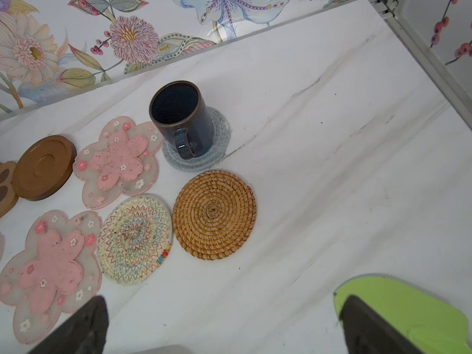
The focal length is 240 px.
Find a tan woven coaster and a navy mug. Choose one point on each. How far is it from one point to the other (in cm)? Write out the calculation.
Tan woven coaster: pixel (215, 205), depth ≈ 30.0 cm
Navy mug: pixel (177, 109), depth ≈ 31.2 cm
Difference across the image ≈ 12.6 cm
Depth difference = 31.2 − 30.0 = 1.2 cm
Distance = √(difference across the image² + depth difference²) = √(12.6² + 1.2²) = 12.7 cm
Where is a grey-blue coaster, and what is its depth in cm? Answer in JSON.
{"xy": [222, 135], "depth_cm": 34.1}
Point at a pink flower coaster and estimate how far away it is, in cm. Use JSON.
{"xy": [50, 279], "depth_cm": 31.1}
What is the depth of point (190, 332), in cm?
25.0
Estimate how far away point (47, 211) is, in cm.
36.2
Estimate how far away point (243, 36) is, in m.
0.453
